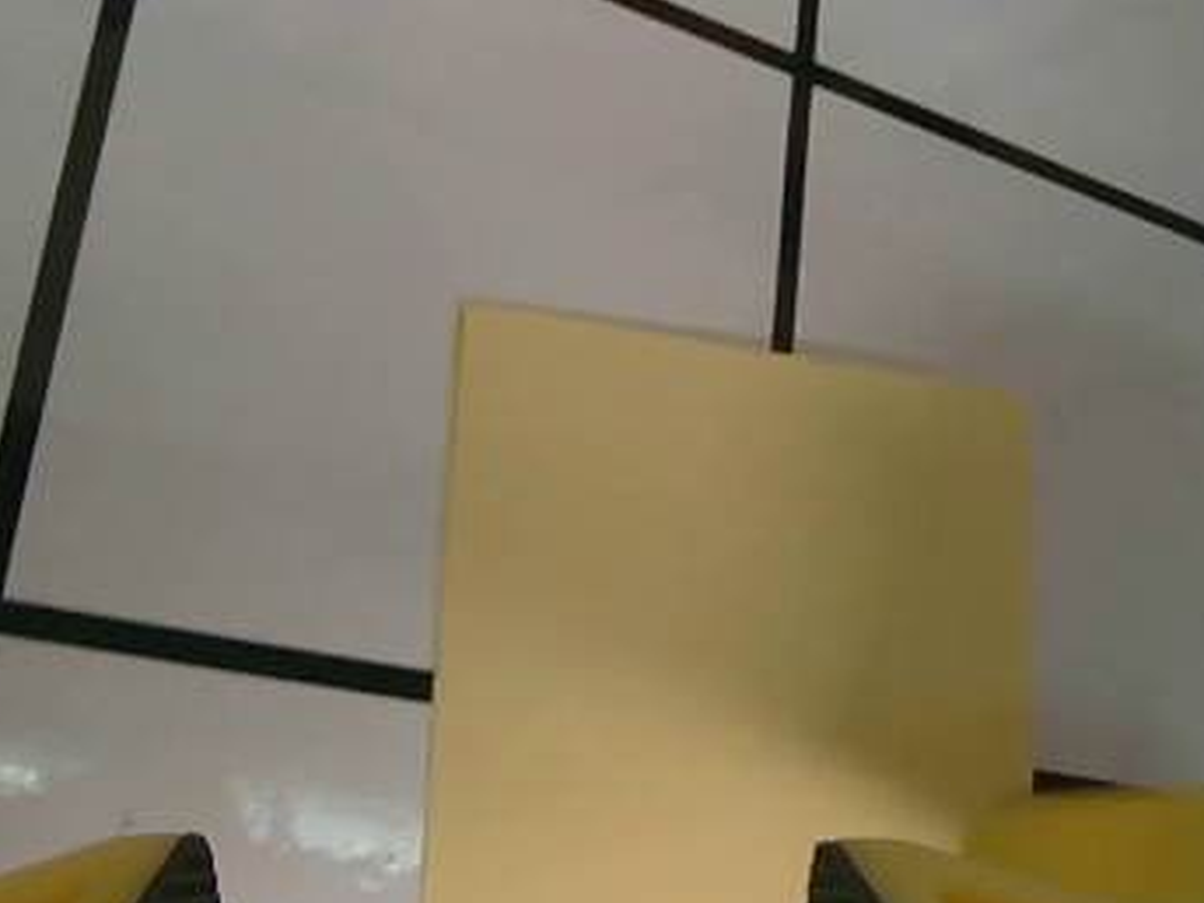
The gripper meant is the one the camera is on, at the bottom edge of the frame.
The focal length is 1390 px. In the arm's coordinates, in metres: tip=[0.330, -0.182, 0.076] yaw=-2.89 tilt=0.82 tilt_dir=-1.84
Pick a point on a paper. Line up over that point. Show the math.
Paper: pixel (729, 705)
Spot straight below the gripper: (218, 829)
Offset right in the image ≈ 0.069 m
Offset up in the image ≈ 0.014 m
Image right, in the arm's axes = (cos(yaw), sin(yaw)) = (cos(-2.89), sin(-2.89)) = (-0.969, -0.249)
Image up, in the arm's axes = (-sin(yaw), cos(yaw)) = (0.249, -0.969)
Move = offset right × image right + offset up × image up = 0.069 × (-0.969, -0.249) + 0.014 × (0.249, -0.969) = (-0.063, -0.031) m
Goal = tip + move = (0.330, -0.182) + (-0.063, -0.031) = (0.267, -0.213) m
Length of the move = √((-0.063)² + (-0.031)²) = 0.070 m
Lined up before the move (within 0.02 m)? 0.070 ≥ 0.02, so no
